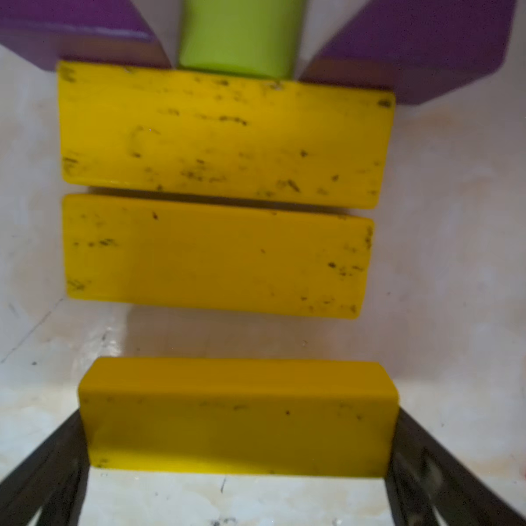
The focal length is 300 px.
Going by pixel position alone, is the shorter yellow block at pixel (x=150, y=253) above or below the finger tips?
above
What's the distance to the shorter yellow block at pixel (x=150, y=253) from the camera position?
approximately 9.0 centimetres
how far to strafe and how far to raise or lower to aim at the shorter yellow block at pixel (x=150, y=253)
left by 2.3 centimetres / up by 5.0 centimetres
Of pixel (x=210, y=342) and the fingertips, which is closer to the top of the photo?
pixel (x=210, y=342)
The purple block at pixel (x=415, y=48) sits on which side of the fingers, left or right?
right
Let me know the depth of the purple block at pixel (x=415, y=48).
approximately 6.7 centimetres
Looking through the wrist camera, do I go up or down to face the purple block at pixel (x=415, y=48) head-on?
up
